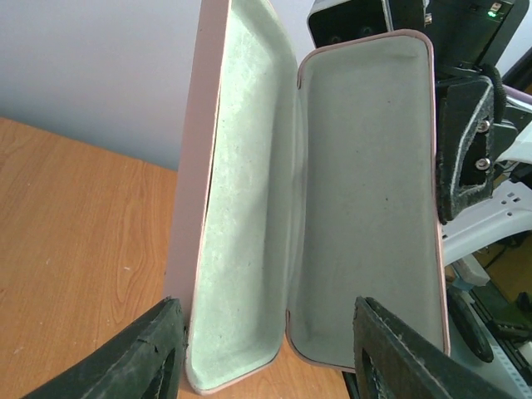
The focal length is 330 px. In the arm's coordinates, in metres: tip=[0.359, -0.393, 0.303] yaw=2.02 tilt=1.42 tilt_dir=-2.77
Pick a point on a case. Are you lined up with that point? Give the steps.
Case: pixel (305, 203)
Where the gripper would land if lowered straight down: (223, 371)
Gap right in the picture: about 0.022 m
Gap up in the picture: about 0.075 m
Picture right, in the arm's axes = (cos(yaw), sin(yaw)) = (cos(2.02), sin(2.02)) = (-0.434, 0.901)
Picture up, in the arm's axes = (-sin(yaw), cos(yaw)) = (-0.901, -0.434)
Move = gap right * picture right + gap up * picture up = 0.022 * (-0.434, 0.901) + 0.075 * (-0.901, -0.434) = (-0.077, -0.013) m
Goal = tip + move = (0.359, -0.393) + (-0.077, -0.013) = (0.282, -0.406) m
Length of the move = sqrt((-0.077)^2 + (-0.013)^2) = 0.078 m
Lined up (within 0.02 m)? 0.078 >= 0.02, so no
